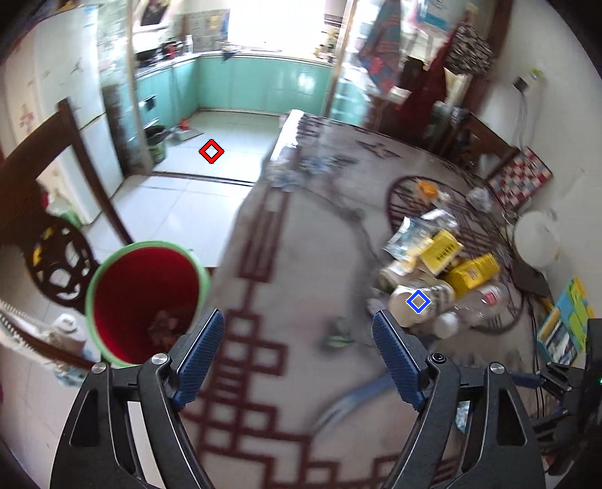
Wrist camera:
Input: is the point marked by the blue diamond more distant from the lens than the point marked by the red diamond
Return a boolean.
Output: false
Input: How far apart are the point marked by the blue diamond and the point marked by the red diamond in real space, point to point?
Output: Approximately 1961 millimetres.
